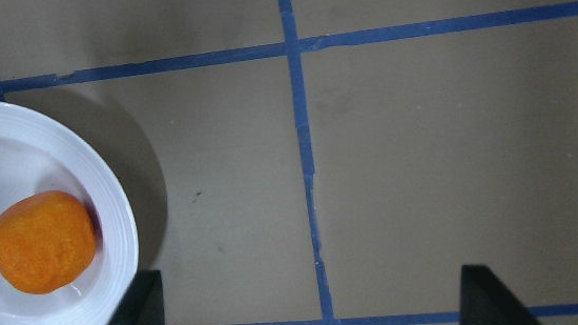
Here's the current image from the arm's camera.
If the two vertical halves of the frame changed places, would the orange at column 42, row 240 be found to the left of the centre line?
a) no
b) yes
a) no
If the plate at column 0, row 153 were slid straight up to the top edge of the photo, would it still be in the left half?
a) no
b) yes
b) yes
